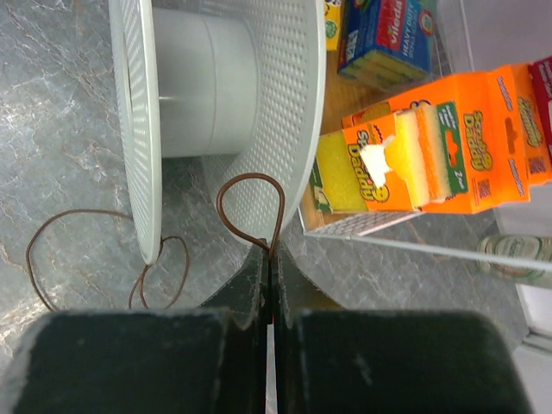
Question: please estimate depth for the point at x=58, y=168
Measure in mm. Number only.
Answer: 258

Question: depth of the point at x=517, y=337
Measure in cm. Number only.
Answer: 53.1

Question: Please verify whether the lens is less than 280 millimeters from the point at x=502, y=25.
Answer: no

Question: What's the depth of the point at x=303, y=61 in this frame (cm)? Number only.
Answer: 13.7

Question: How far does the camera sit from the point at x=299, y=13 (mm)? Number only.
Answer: 135

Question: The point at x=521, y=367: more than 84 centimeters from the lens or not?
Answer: no

